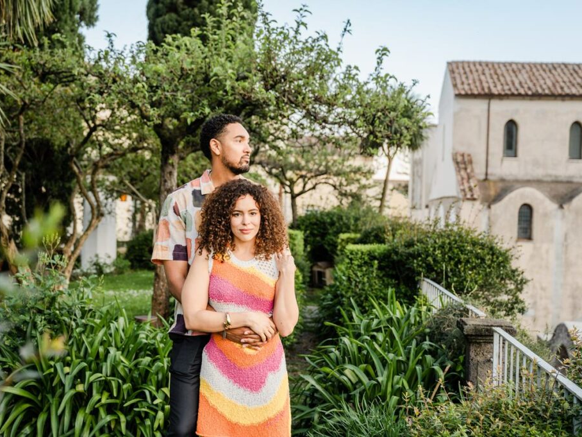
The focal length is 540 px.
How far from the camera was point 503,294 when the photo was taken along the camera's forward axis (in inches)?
355

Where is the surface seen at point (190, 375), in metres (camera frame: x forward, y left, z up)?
(2.75, 0.51, -0.80)

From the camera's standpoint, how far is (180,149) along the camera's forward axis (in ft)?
29.9

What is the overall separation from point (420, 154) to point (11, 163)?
26.7 m

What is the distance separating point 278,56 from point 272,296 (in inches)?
205

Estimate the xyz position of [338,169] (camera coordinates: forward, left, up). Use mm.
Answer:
(25062, -2229, 2273)

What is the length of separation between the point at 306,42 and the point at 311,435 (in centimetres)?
510

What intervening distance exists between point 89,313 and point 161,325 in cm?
261

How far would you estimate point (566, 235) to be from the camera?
70.4ft

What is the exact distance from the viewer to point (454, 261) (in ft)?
28.8

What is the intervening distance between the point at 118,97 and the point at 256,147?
466 centimetres

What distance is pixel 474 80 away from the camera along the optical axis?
73.1 feet

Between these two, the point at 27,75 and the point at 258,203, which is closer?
the point at 258,203

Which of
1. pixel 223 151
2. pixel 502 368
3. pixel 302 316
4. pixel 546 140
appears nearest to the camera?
pixel 223 151

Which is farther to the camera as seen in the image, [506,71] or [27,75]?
[506,71]

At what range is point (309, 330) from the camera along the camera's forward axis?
10097 millimetres

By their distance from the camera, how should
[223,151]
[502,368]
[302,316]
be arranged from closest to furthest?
[223,151]
[502,368]
[302,316]

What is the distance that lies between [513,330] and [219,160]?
298cm

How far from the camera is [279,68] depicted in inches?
283

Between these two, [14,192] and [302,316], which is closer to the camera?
[302,316]

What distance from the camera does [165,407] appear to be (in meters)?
4.41

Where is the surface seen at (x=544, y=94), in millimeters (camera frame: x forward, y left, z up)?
(21314, -10120, 4964)

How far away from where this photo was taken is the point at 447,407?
3.53 metres
